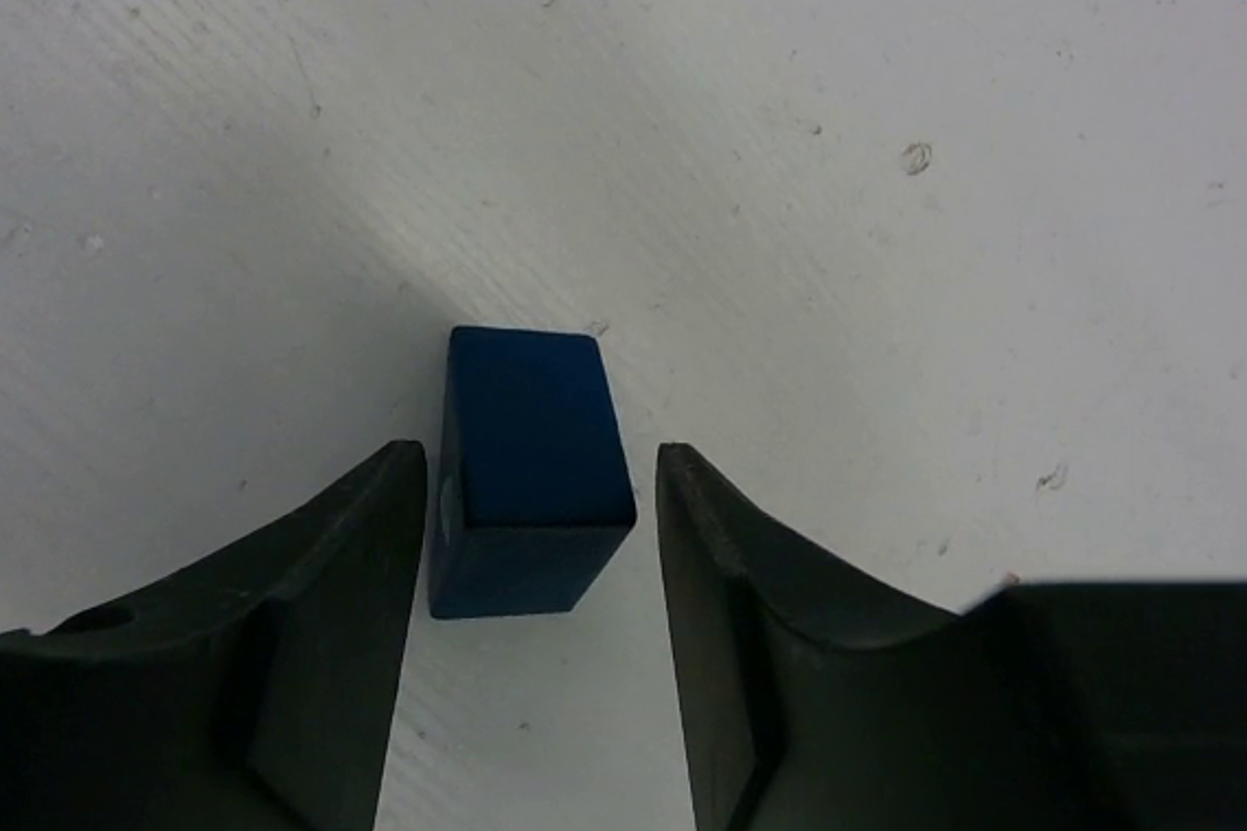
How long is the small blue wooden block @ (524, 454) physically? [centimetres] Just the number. 5
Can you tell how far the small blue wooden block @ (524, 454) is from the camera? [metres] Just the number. 0.15
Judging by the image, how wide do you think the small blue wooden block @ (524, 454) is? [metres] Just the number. 0.03
